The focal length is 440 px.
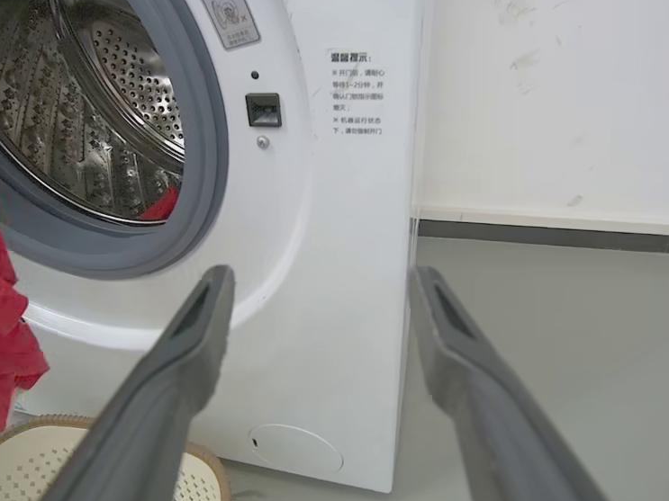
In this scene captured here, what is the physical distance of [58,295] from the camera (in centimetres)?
46.1

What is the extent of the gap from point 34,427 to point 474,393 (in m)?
0.568

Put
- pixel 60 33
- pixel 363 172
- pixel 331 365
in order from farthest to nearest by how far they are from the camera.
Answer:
pixel 60 33 > pixel 331 365 > pixel 363 172

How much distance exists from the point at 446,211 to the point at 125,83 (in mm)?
668

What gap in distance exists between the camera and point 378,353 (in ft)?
1.249

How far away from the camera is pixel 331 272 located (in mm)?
337

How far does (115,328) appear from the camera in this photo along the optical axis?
0.465 m

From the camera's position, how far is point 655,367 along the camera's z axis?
26.94 inches

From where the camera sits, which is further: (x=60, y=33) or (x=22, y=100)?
(x=60, y=33)

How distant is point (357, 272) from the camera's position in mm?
332

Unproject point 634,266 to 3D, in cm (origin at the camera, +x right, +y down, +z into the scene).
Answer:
(58.6, 3.1, 87.9)

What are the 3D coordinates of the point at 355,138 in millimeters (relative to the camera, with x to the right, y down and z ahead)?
(12, -69, 270)

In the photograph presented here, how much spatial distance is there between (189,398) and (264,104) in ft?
0.800

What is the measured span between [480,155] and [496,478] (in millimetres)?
880

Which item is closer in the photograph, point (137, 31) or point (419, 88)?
point (419, 88)

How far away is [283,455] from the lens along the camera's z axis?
1.719 feet

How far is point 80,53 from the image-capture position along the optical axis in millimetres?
699

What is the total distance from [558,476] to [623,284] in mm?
928

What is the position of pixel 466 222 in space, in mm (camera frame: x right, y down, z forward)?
(285, -61, 971)

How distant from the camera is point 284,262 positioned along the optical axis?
1.133ft

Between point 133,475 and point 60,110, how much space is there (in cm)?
70.2

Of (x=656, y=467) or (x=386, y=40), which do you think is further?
(x=656, y=467)

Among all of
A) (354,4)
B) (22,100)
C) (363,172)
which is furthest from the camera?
(22,100)
